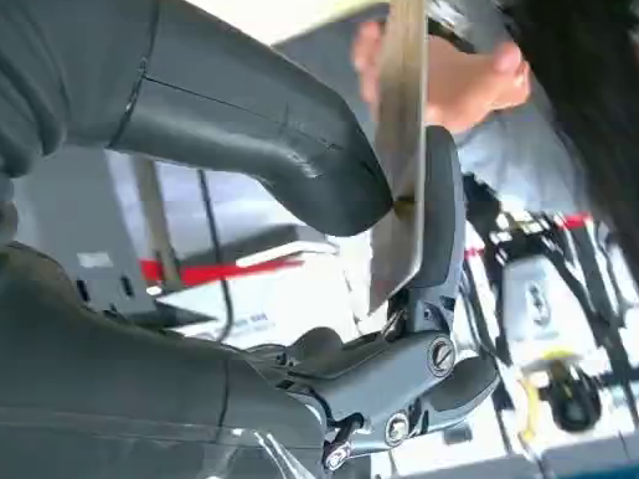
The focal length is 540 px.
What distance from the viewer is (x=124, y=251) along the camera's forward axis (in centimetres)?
112.9

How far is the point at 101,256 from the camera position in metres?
1.10

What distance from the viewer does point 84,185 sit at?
110.9 centimetres

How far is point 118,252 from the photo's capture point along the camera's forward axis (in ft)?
3.68

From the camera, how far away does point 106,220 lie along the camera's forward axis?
3.668ft

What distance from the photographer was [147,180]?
1420 millimetres

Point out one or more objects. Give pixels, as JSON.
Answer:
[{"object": "thin pale card", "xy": [400, 154]}]
